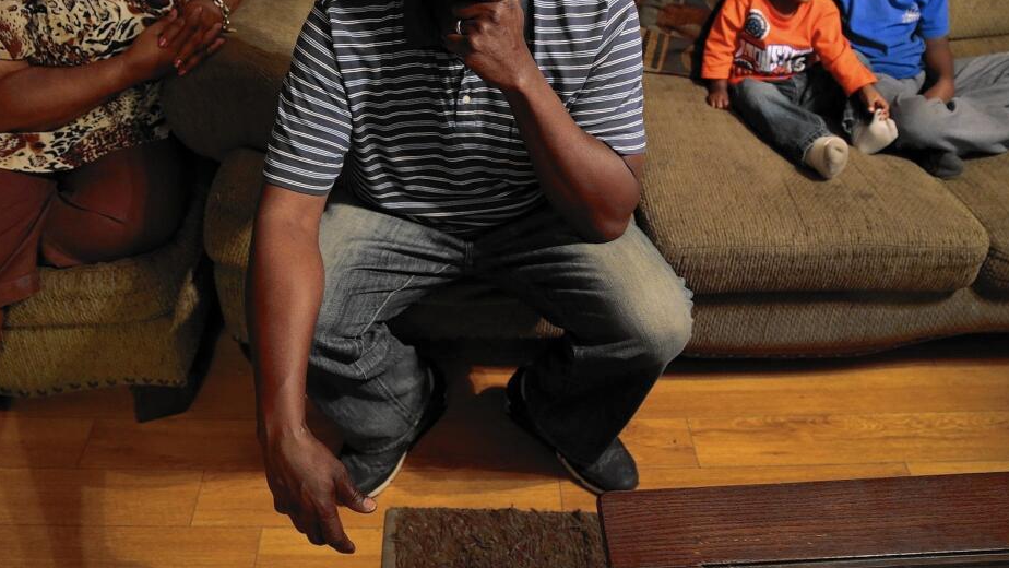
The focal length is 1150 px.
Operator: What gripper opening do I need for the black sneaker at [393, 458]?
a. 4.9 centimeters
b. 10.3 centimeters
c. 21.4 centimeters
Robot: b. 10.3 centimeters
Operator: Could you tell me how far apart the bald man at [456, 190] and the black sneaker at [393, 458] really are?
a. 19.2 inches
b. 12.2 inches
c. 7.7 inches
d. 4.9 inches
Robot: a. 19.2 inches
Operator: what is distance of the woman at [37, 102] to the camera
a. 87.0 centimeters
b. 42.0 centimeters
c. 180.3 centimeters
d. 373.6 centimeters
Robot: c. 180.3 centimeters
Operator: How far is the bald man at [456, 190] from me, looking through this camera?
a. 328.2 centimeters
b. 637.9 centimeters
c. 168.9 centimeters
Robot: c. 168.9 centimeters
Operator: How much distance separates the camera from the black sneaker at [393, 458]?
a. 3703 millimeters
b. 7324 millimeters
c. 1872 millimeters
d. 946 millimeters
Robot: c. 1872 millimeters
